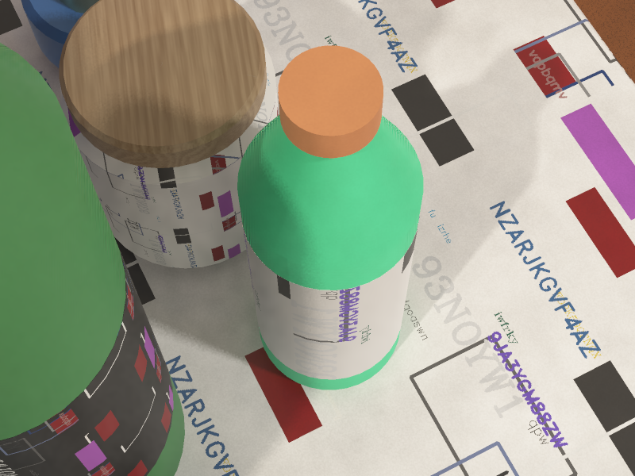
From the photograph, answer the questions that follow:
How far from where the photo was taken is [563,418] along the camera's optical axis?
48.3cm

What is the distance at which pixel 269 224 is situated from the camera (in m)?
0.367

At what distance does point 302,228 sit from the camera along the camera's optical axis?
360 millimetres

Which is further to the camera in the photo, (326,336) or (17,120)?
(326,336)

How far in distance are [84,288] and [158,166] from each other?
13.9 cm

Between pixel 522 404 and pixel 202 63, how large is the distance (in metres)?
0.194

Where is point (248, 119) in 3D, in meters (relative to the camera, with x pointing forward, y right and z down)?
(0.431, -0.026, -0.044)

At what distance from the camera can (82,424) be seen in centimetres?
34.6

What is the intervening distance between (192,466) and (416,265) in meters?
0.131

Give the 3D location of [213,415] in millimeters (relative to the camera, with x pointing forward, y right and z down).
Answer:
(485, -43, 74)

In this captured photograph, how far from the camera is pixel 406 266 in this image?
408mm

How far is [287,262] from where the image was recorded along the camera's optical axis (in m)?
0.373

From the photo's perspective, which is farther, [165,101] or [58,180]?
[165,101]

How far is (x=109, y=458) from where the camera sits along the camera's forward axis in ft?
1.269

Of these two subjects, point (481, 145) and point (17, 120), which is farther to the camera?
point (481, 145)

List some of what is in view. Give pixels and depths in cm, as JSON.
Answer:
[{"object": "jar", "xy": [168, 120], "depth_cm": 42.2}]

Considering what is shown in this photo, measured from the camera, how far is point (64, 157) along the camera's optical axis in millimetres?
269

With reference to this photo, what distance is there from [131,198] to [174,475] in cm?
11.6
